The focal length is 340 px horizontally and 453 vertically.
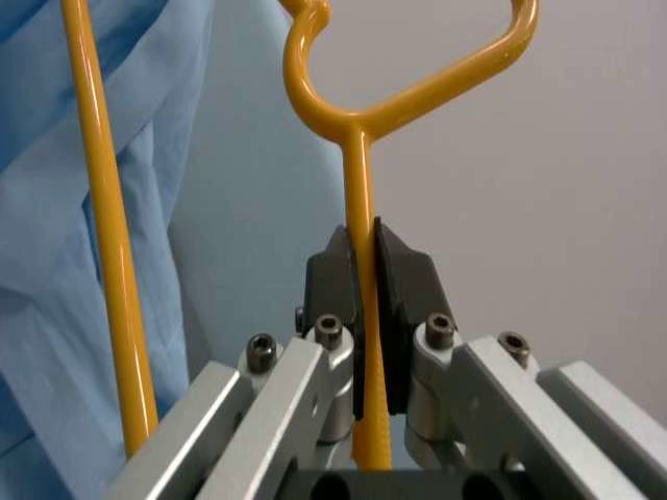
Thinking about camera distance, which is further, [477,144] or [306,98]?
[477,144]

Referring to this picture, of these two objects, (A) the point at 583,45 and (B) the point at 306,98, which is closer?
(B) the point at 306,98

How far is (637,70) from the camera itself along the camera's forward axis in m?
0.655

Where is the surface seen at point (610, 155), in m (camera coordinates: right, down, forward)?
(0.552, -0.144, 0.659)

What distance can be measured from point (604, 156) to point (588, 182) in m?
0.048

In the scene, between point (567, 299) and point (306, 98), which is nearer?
point (306, 98)

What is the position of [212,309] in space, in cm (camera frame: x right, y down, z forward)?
(-24.2, 8.7, 69.1)

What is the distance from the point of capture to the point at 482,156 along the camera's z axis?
0.719 meters

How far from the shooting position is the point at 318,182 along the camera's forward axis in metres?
0.689

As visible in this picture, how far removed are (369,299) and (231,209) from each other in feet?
2.046

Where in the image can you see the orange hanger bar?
(360,197)

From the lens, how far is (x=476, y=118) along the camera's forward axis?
0.724 m

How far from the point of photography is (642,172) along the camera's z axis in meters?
0.645

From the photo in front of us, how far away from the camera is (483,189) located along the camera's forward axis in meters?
0.717

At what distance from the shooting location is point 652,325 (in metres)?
0.629

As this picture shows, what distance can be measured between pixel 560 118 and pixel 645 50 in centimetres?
17.4

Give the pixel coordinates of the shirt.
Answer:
(63, 261)

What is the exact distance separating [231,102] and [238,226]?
20.6 centimetres

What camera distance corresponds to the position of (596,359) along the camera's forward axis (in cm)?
64.6
